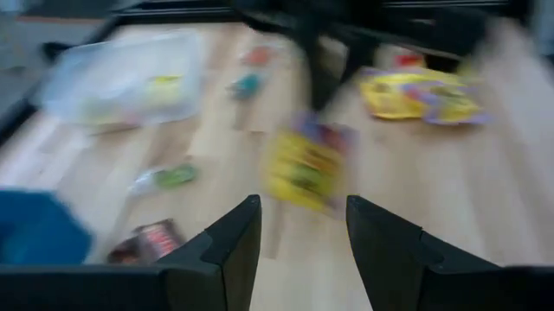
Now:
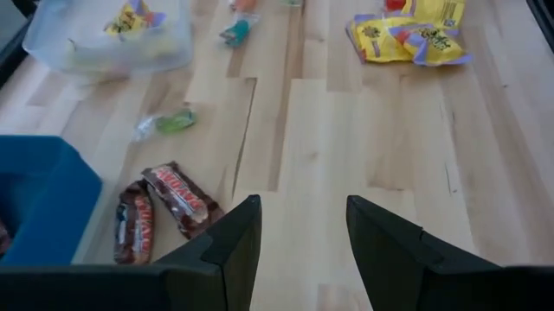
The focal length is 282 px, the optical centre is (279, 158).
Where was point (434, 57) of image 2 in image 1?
[448, 115]
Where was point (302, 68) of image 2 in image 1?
hidden
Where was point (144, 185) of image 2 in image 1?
[135, 246]
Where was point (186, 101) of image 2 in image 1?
[188, 154]
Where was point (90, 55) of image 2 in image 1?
[99, 106]
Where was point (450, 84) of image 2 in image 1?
[467, 143]
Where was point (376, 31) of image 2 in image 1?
[387, 88]
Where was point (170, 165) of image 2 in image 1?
[164, 224]
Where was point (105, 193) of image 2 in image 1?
[93, 251]
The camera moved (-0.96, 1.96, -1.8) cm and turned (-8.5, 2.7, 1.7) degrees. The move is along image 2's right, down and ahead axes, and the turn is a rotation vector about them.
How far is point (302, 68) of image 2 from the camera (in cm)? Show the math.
Match in image 1: hidden, so can't triangulate
Depth ≈ 36.2 cm
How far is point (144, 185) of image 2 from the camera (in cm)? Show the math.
Match in image 1: (135, 246)
Lens distortion: small
With the camera's turn undone = (135, 246) rotated by (8.5, -2.7, -1.7) degrees = (125, 208)
Disparity in y = 208 - 185 = 23 px
Pixels from centre = 208 - 158 = 50 px
Depth = (focal length * move down - pixels from centre * move ahead) / disparity = (282 * 1.96 - 50 * (-1.8)) / 23 = (552.72 - (-90)) / 23 = 642.72 / 23 = 27.9 cm
